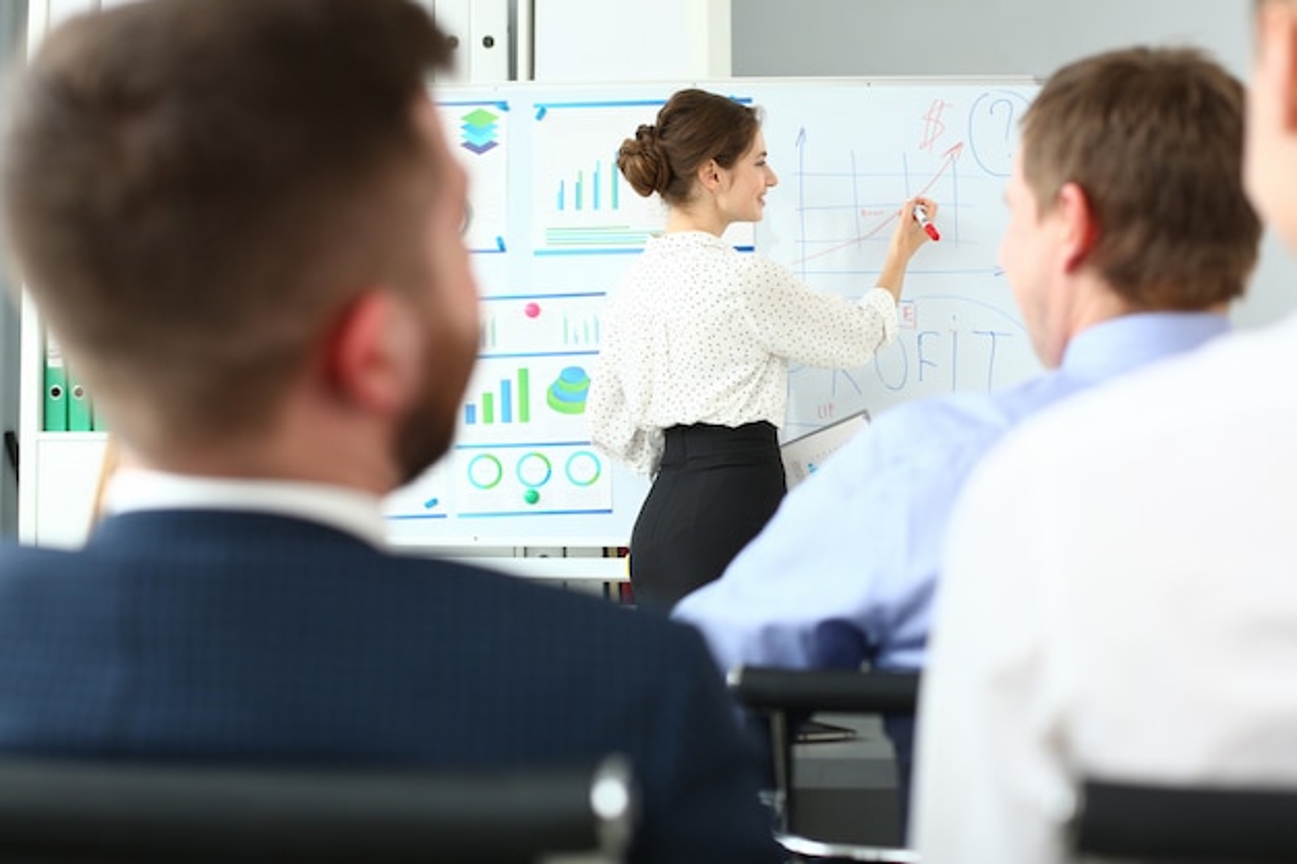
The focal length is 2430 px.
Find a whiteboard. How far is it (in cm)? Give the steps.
Pixel: (809, 228)
Edges: (386, 502), (1014, 148)
Span in pixels = sqrt((1014 - 386)**2 + (502 - 148)**2) = 721 px
Actual span ~ 132.4 cm
Depth = focal length * actual span / span in pixels = 2430 * 132.4 / 721 = 446.2 cm
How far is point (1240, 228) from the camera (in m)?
2.520
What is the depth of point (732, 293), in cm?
403.8
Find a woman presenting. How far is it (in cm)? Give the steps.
Pixel: (715, 347)
Edges: (670, 608), (744, 106)
Span in pixels = sqrt((744 - 670)**2 + (608 - 106)**2) = 507 px
Actual span ~ 85.3 cm
Depth = focal length * actual span / span in pixels = 2430 * 85.3 / 507 = 408.8 cm
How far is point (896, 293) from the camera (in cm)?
433.4
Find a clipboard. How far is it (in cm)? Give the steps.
Pixel: (819, 446)
Edges: (784, 471), (867, 411)
Span in pixels = sqrt((867 - 784)**2 + (471 - 411)**2) = 102 px
Actual span ~ 18.1 cm
Depth = focal length * actual span / span in pixels = 2430 * 18.1 / 102 = 431.2 cm
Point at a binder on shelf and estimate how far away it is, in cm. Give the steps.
Pixel: (54, 388)
Edges: (52, 336), (56, 429)
Span in pixels = sqrt((56 - 52)**2 + (429 - 336)**2) = 93 px
Actual span ~ 18.0 cm
Depth = focal length * actual span / span in pixels = 2430 * 18.0 / 93 = 470.3 cm
